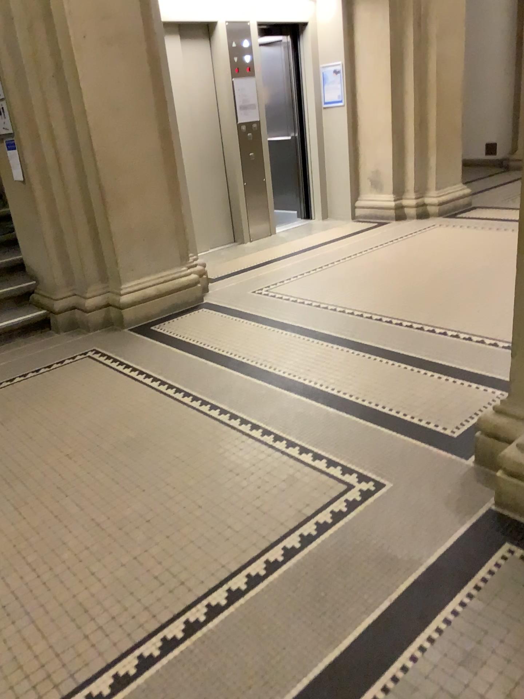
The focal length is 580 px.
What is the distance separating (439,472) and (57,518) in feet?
4.80

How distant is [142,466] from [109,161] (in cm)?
241

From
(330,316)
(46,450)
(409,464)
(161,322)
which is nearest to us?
(409,464)

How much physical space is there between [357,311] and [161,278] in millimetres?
1526

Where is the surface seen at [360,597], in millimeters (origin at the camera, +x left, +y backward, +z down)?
(-291, -1690, 748)

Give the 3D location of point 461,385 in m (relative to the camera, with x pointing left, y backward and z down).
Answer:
(-0.97, -2.81, 0.21)

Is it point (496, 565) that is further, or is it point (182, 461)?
point (182, 461)

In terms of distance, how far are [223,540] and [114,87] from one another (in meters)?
3.18

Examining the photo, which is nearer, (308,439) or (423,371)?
(308,439)

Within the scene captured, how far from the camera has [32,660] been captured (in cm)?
161

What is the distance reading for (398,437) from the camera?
2469mm

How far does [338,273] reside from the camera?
15.9 feet

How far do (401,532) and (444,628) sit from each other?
1.27ft

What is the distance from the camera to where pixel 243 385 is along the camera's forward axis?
10.2ft

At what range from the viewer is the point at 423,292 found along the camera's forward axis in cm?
418

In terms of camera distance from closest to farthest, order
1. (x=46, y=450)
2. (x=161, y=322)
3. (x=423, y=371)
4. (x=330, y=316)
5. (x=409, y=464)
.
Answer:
(x=409, y=464) → (x=46, y=450) → (x=423, y=371) → (x=330, y=316) → (x=161, y=322)

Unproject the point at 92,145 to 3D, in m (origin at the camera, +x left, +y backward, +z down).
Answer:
(1.13, -3.88, -1.32)

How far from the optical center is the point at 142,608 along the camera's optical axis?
5.70 feet

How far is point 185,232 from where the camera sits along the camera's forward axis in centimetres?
454

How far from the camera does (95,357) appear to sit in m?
3.70

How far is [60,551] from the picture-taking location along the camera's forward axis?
202cm

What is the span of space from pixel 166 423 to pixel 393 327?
5.22 ft

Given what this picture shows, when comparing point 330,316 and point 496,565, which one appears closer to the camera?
point 496,565
